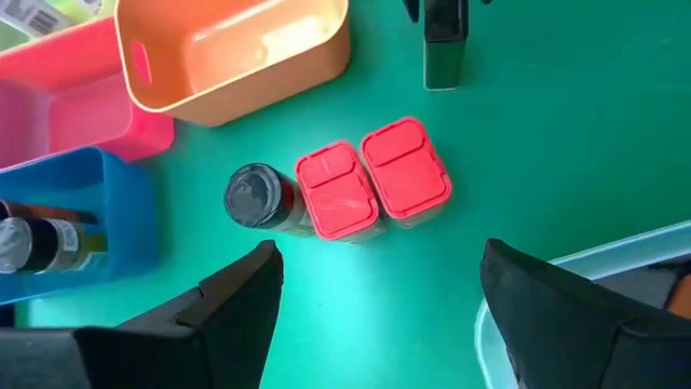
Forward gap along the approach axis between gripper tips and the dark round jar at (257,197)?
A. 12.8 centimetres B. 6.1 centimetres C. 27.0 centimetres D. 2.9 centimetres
A
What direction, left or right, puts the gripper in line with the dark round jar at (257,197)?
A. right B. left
B
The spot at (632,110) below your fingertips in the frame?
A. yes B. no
B
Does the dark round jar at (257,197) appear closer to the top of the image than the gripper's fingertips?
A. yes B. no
A
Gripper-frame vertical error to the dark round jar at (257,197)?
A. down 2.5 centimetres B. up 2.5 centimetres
A
